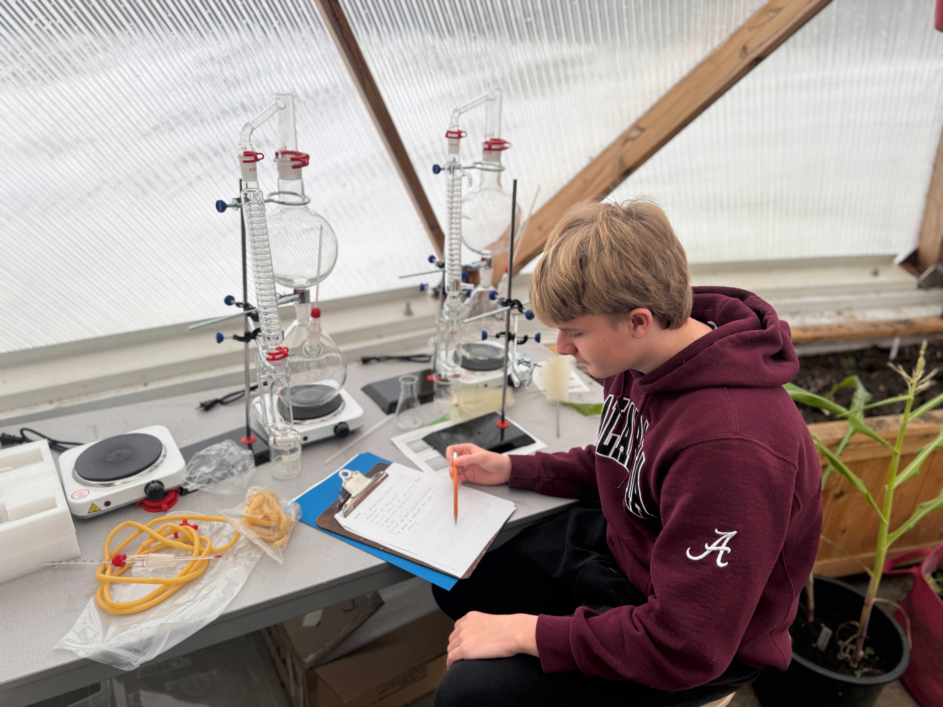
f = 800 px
Q: Actual length of the metal stand rod at x=246, y=319, please. I need it in feet.
A: I'd put the metal stand rod at x=246, y=319 at 1.4 feet.
Q: Can you estimate how far the white paper with handwriting at x=428, y=518 is from the clipboard at x=356, y=497, in feet?
A: Roughly 0.4 feet.
Q: Which is closer: the plastic zip bag at x=164, y=615, the clipboard at x=356, y=497?
A: The plastic zip bag, I think.
Q: How far back from the lens is the white paper with handwriting at x=428, y=518, in feet?
A: 4.0 feet.
Q: Depth of the metal stand rod at x=246, y=319 from the viewer, in feet?
A: Its depth is about 4.2 feet.
